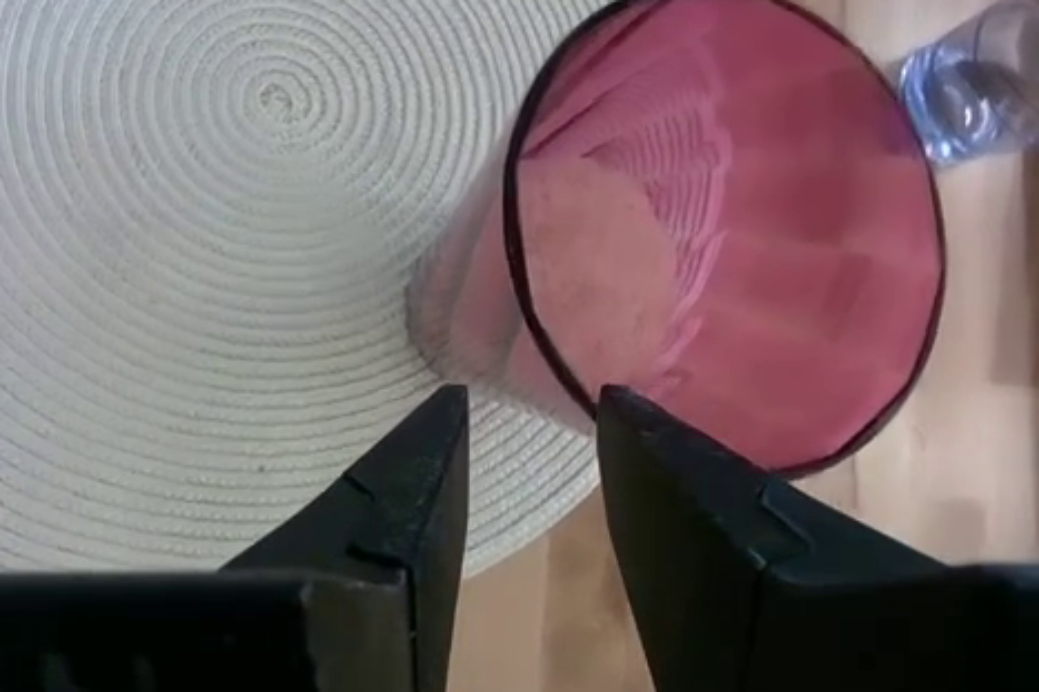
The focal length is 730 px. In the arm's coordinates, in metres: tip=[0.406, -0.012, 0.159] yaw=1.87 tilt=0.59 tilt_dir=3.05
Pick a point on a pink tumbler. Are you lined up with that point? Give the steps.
Pink tumbler: pixel (788, 250)
Going straight down, the gripper lands at: (405, 435)
Error right in the image: about 0.071 m
Error up in the image: about 0.042 m
Image right, in the arm's axes = (cos(yaw), sin(yaw)) = (cos(1.87), sin(1.87)) = (-0.295, 0.956)
Image up, in the arm's axes = (-sin(yaw), cos(yaw)) = (-0.956, -0.295)
Move = error right * image right + error up * image up = 0.071 * (-0.295, 0.956) + 0.042 * (-0.956, -0.295) = (-0.061, 0.055) m
Goal = tip + move = (0.406, -0.012) + (-0.061, 0.055) = (0.345, 0.043) m
Distance to move = sqrt((-0.061)^2 + 0.055^2) = 0.082 m
Lined up (within 0.02 m)? 0.082 >= 0.02, so no
